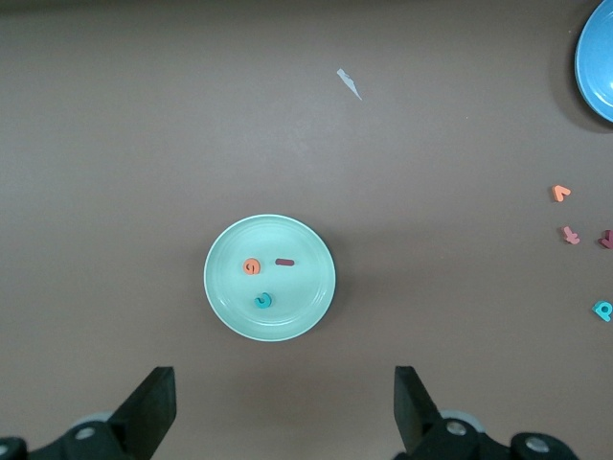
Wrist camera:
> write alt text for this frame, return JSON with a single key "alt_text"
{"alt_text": "Top-down view of a mint plate with small colored pieces on a grey-brown surface, with gripper fingers at the bottom edge"}
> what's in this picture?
A wrist-camera view looking down at a grey-brown surface with a mint plate holding three small colored pieces, more small pieces and part of a blue dish at the right, and two dark gripper fingers at the bottom.
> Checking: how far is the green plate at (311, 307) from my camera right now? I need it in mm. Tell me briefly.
Roughly 579 mm from the viewpoint.
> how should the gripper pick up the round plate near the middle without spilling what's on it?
Grip the rim, keep it level
